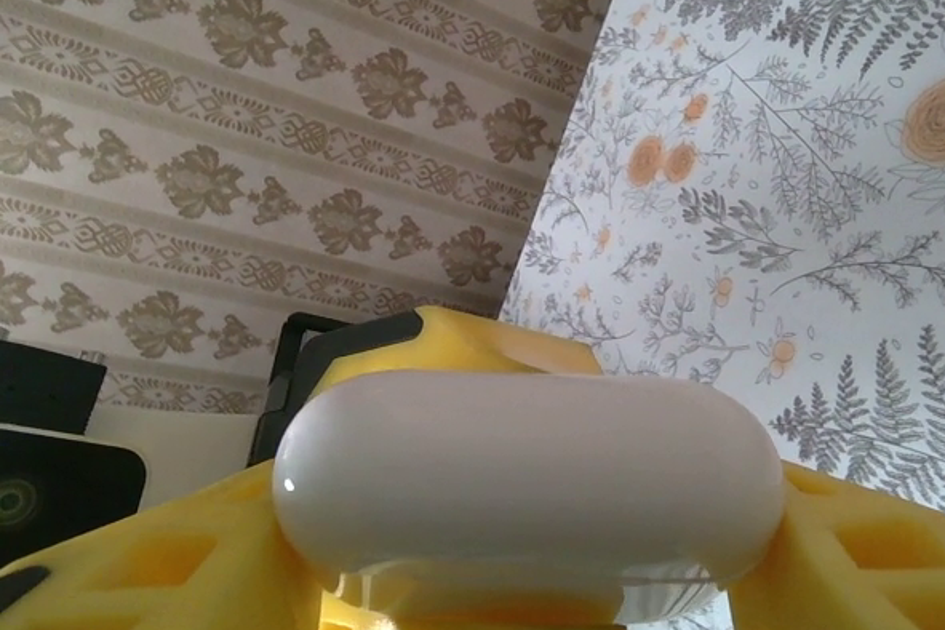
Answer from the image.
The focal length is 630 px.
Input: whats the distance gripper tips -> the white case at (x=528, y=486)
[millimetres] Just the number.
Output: 32
